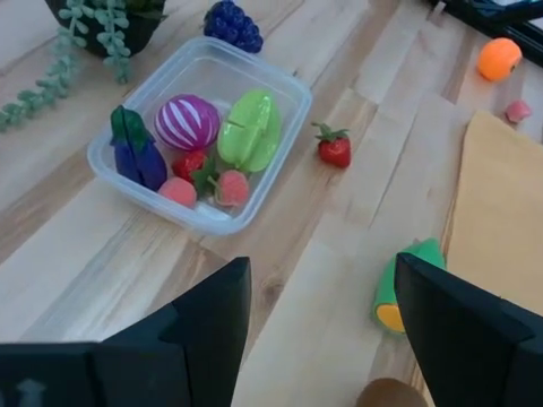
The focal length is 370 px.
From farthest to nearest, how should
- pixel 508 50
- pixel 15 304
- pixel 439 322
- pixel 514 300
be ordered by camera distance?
pixel 508 50
pixel 514 300
pixel 15 304
pixel 439 322

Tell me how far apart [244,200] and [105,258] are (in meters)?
0.115

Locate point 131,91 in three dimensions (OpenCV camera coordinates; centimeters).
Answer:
(-13.1, -10.6, 34.9)

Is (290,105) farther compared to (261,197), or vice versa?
(290,105)

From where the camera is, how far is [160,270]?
0.895ft

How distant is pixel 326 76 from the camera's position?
1.409ft

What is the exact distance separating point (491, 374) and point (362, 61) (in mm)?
460

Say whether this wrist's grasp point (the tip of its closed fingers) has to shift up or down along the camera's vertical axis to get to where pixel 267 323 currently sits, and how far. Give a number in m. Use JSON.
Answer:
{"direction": "down", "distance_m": 0.070}

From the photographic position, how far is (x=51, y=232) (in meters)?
0.268

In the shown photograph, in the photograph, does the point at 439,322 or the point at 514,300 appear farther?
the point at 514,300

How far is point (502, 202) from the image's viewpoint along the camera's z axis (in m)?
0.381

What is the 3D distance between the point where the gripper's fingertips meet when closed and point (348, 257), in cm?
21.6

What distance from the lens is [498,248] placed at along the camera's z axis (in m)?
0.348

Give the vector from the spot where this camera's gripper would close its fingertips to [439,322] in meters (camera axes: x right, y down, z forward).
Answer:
(0.022, 0.006, -0.031)

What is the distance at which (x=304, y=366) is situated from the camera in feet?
0.864

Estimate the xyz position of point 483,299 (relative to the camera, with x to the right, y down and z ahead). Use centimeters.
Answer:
(4.4, 2.0, 7.3)

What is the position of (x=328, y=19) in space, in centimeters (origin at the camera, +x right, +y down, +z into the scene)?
(7.7, -24.7, 49.0)

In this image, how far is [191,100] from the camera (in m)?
0.292

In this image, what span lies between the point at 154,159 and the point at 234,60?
0.427 ft

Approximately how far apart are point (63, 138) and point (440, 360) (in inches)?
12.68

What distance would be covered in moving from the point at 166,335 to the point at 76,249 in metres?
0.238

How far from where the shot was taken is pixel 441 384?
0.078m

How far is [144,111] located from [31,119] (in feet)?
0.339

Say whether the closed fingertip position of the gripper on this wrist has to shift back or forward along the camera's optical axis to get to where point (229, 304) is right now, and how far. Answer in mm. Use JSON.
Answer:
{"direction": "back", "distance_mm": 28}

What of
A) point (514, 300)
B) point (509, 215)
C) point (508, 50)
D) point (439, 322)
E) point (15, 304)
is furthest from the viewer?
point (508, 50)

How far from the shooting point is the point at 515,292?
327 millimetres

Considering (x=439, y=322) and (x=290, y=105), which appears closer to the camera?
(x=439, y=322)
